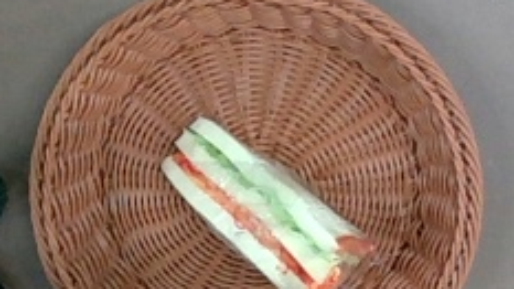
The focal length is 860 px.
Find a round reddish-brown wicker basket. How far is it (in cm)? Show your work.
Pixel: (104, 265)
Edge pixels: (29, 193), (482, 193)
Size in pixels = 482 - 29 = 453 px
Real size ≈ 29.2 cm
Depth = focal length · real size / size in pixels = 860 · 29.2 / 453 = 55.4 cm
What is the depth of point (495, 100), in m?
0.597
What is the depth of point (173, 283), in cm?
60.9
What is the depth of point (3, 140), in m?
0.600
